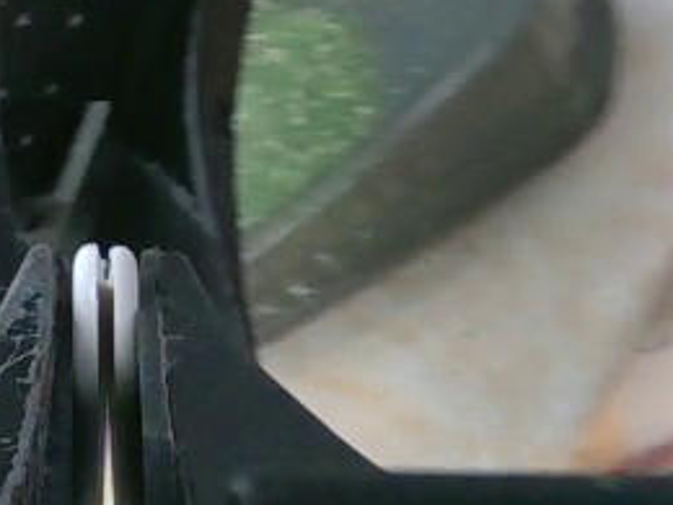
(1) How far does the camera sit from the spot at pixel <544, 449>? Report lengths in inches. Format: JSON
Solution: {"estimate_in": 19.5}
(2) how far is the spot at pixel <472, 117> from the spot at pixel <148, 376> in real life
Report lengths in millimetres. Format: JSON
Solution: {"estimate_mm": 346}
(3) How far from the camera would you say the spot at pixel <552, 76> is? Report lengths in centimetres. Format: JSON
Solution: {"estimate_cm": 44.1}
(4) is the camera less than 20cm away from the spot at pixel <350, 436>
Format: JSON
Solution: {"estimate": false}
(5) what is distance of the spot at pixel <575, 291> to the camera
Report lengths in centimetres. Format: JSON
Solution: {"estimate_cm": 50.7}
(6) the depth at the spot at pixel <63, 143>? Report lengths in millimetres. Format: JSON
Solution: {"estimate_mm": 248}
